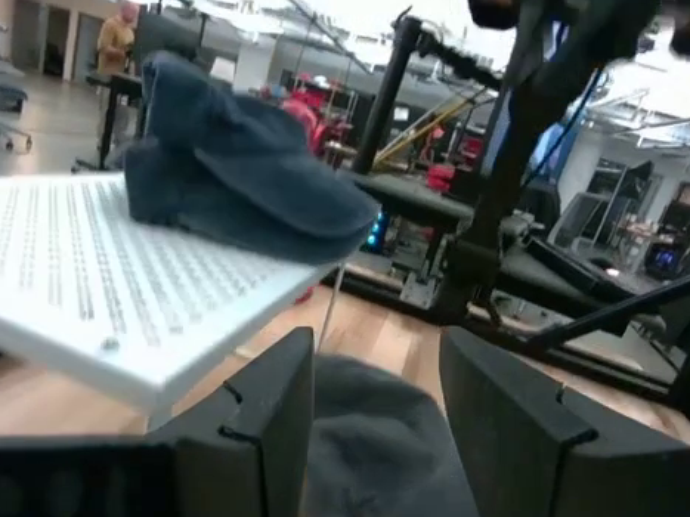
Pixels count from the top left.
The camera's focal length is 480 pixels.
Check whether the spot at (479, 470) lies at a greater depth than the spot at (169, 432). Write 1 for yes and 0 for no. 1
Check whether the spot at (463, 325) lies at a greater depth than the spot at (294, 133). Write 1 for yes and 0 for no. 1
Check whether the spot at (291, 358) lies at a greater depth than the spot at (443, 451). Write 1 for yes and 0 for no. 0
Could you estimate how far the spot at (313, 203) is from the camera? approx. 34.9 cm
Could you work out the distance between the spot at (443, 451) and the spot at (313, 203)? approx. 20.7 cm
